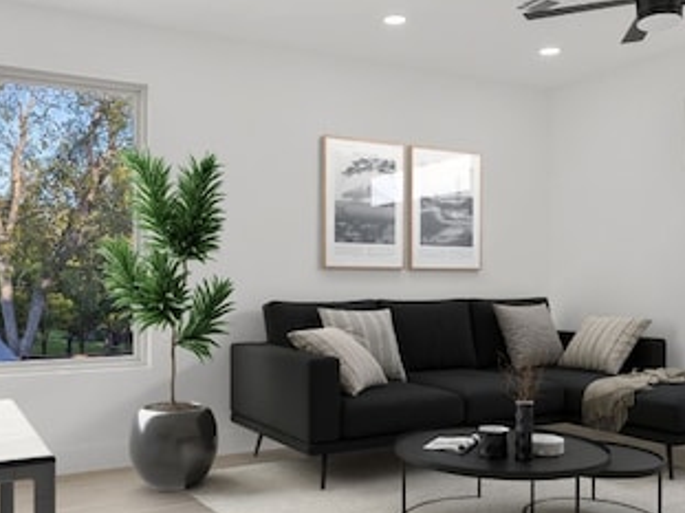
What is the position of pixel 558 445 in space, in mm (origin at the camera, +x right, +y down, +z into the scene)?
(879, 774, 3137)

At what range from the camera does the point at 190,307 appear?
13.7 feet

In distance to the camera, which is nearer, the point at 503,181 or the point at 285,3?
the point at 285,3

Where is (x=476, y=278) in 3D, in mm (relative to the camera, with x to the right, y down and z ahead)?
(1012, 172, 5860)

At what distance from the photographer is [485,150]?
5895mm

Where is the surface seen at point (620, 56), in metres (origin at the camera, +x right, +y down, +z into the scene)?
(1.87, -1.35, 5.32)

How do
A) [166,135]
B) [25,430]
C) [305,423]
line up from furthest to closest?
[166,135] > [305,423] > [25,430]

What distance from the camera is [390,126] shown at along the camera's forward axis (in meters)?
5.46

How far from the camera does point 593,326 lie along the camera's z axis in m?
5.20

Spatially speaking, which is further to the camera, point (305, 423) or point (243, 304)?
point (243, 304)

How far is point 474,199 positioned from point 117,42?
2749mm

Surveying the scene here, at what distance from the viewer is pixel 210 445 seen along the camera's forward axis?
3923 mm

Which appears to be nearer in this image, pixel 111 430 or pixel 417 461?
pixel 417 461

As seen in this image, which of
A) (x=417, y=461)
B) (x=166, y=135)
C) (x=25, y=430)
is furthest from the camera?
(x=166, y=135)

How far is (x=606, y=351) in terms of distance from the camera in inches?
196

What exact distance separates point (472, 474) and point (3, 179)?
3.03 m

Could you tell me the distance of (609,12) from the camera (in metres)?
4.41

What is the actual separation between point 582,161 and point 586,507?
10.2 ft

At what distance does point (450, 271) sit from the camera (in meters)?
5.72

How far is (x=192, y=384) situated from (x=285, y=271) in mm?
924

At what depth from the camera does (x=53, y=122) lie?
4.49m

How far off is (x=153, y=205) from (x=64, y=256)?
78 centimetres

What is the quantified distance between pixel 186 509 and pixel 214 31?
9.18 feet
